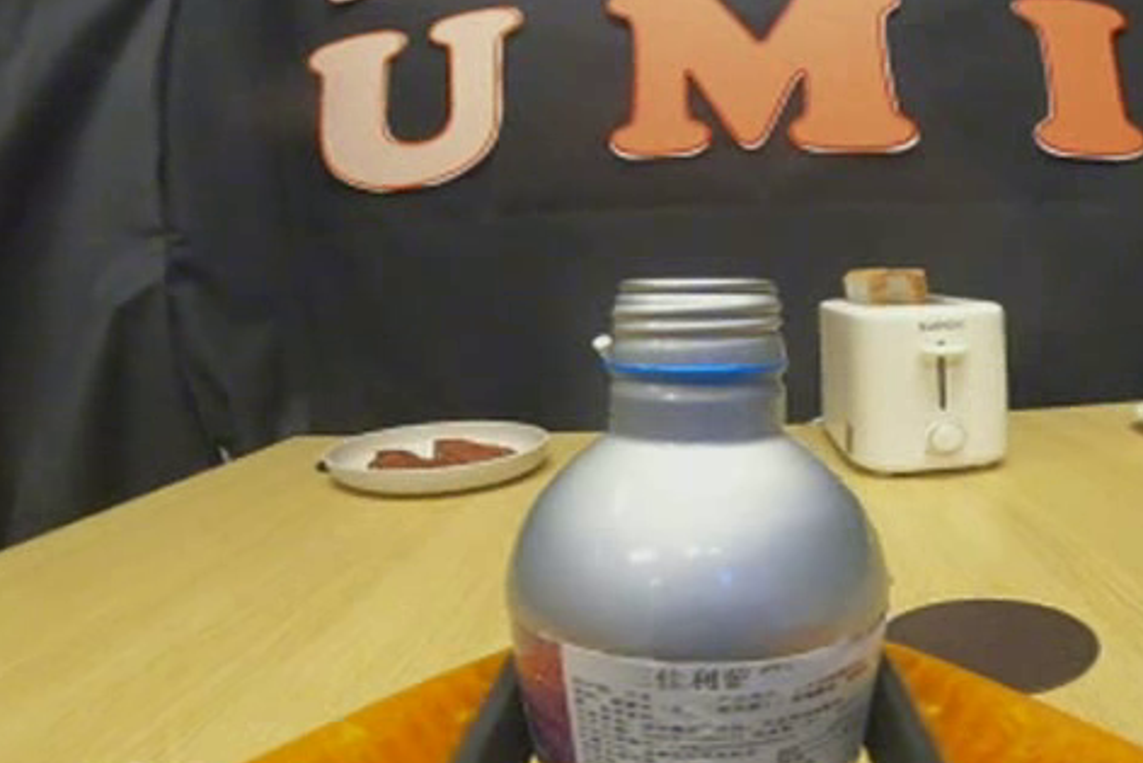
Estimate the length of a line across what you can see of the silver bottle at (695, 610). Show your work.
True span ≈ 5.9 cm
Opposite edges: (512, 610), (887, 610)
Apparent span = 887 - 512 = 375 px
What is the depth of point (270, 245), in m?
1.026
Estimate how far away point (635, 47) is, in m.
0.945
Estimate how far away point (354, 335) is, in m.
1.055
